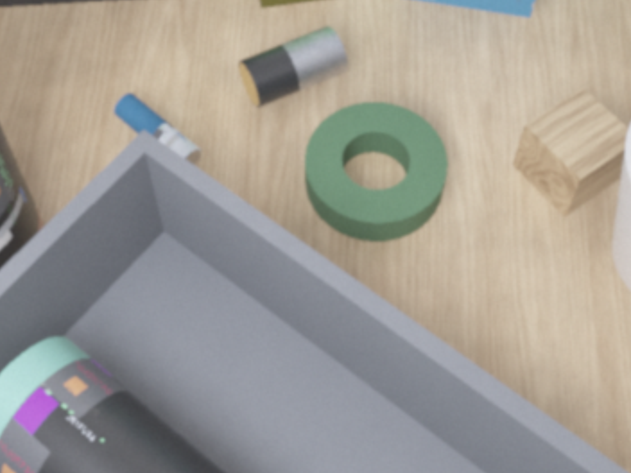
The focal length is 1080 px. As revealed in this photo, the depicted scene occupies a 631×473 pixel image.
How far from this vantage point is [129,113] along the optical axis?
533 mm

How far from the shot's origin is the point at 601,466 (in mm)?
392

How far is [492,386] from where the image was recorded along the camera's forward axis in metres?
0.41

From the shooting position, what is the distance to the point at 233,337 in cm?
49.0

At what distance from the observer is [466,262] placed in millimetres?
511
